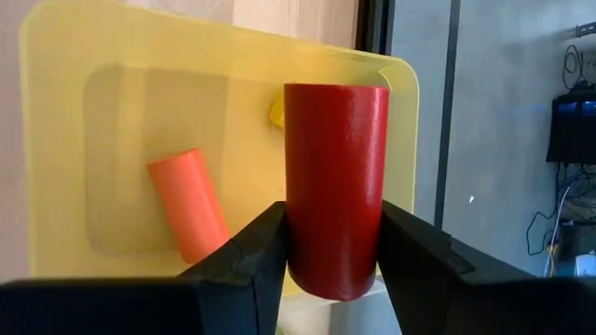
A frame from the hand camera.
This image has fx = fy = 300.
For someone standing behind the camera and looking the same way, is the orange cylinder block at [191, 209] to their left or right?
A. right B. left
B.

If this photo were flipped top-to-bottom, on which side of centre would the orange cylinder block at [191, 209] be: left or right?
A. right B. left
B.

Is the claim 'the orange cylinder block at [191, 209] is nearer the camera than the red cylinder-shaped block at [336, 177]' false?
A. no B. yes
B.

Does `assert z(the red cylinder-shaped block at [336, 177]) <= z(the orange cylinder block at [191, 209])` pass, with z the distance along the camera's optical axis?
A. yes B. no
A.

